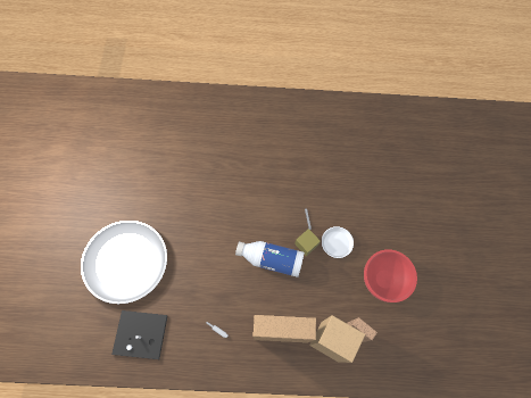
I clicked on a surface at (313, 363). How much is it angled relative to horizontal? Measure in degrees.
0
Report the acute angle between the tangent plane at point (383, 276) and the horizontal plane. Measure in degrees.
2
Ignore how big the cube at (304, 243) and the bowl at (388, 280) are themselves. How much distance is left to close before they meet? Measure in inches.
4
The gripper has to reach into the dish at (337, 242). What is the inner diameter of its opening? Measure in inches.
3
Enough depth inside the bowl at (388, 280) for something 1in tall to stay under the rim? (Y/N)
Y
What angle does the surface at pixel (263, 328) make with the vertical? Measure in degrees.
90
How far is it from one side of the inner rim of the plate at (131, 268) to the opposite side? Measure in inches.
7
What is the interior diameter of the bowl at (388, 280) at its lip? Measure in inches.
4
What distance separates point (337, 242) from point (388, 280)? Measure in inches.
6
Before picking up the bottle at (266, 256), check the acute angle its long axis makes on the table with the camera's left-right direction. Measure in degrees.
15
